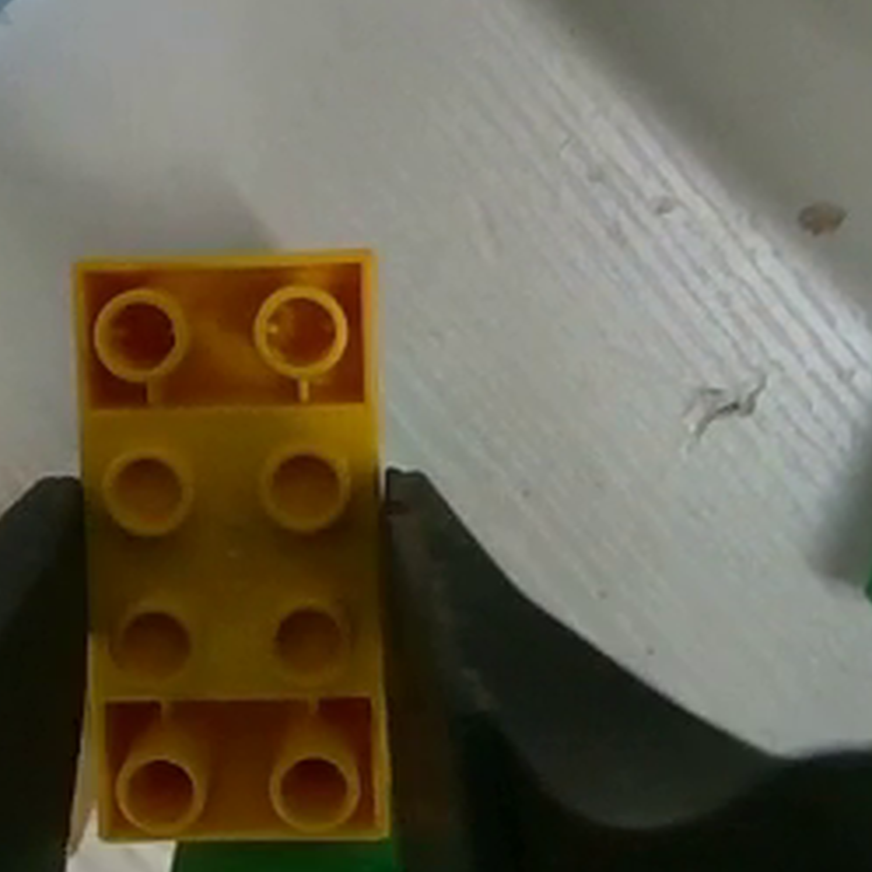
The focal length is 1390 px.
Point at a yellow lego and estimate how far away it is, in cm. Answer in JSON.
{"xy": [229, 414], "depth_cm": 14.1}
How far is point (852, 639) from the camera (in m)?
0.183
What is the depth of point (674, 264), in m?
0.178
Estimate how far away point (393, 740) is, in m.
0.132
